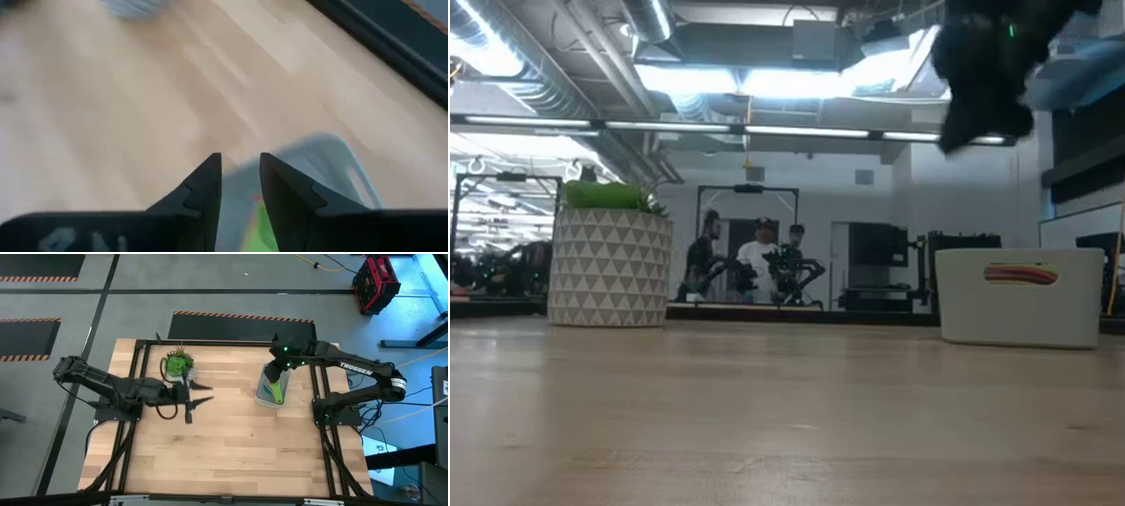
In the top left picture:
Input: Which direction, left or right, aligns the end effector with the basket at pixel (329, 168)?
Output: right
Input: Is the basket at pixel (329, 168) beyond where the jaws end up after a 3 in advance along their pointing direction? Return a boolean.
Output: true
